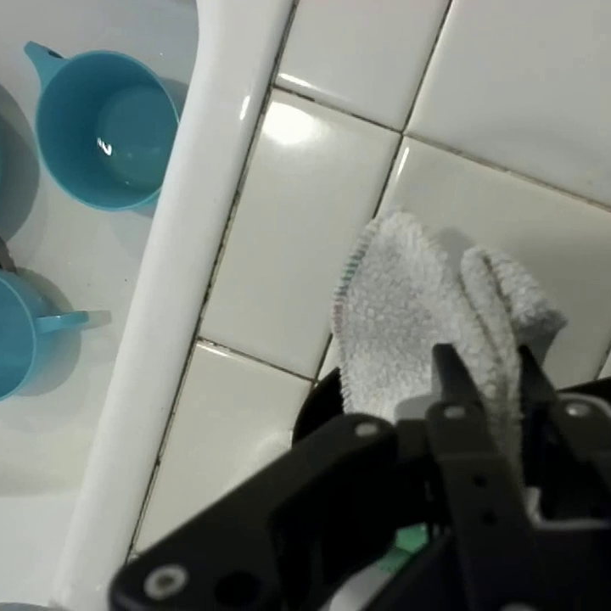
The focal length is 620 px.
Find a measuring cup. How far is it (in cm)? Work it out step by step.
Position in the image: (107, 109)
Edge pixels: (86, 205), (105, 51)
Apparent size = √((105 − 86)² + (205 − 51)²) = 155 px
Actual size ≈ 9.9 cm
Depth = focal length × actual size / apparent size = 620 × 9.9 / 155 = 39.6 cm
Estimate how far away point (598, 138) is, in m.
0.246
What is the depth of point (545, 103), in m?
0.246
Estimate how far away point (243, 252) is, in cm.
26.8
